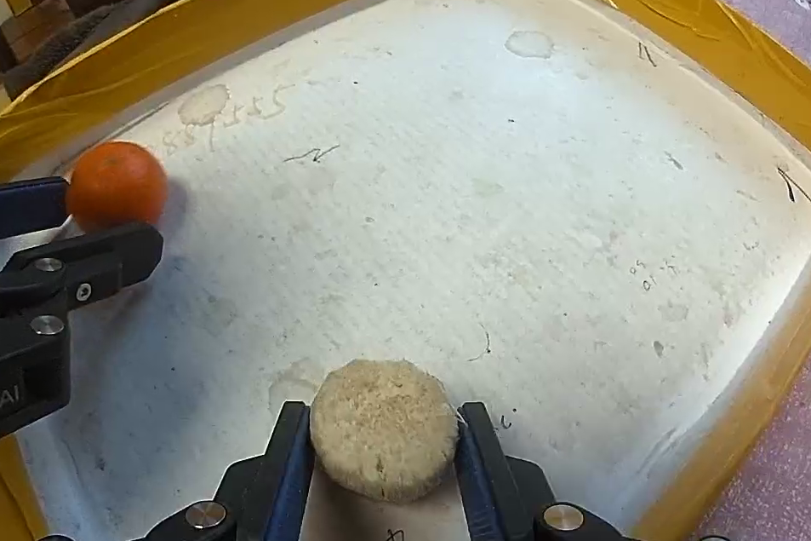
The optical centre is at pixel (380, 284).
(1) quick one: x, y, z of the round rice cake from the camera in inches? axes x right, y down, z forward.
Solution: [0.1, 1.1, 4.0]
